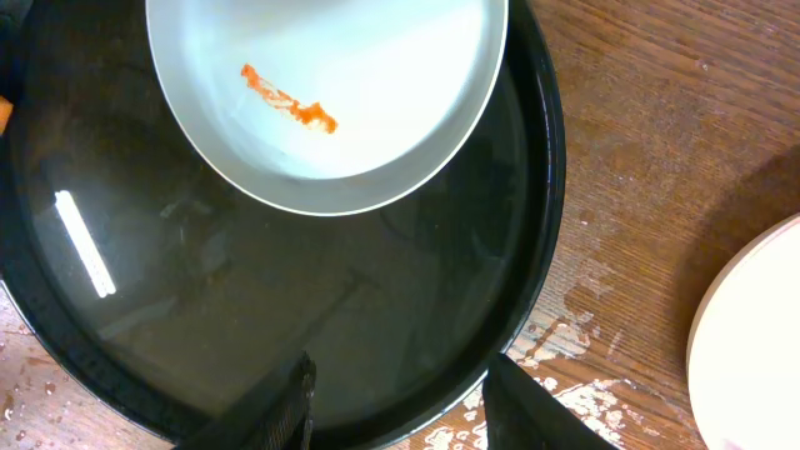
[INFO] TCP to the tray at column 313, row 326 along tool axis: 14 centimetres
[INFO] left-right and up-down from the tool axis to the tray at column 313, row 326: 5 centimetres to the left, 10 centimetres down
